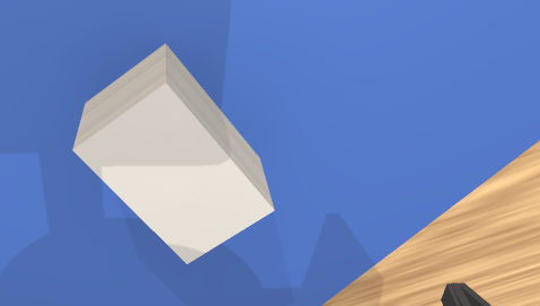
Input: Checking: how far is the block located at <173, 156> from my camera right now?
(1) 13.6cm
(2) 23.5cm
Output: (1) 13.6cm
Input: Distance of the point at <155, 124> relative to the block located at <173, 156>?
(1) 0.9cm
(2) 2.0cm
Output: (1) 0.9cm
Input: Between the point at <418, 60> and the point at <155, 124>, which is further from where the shot was taken?
(1) the point at <418, 60>
(2) the point at <155, 124>
Output: (1) the point at <418, 60>
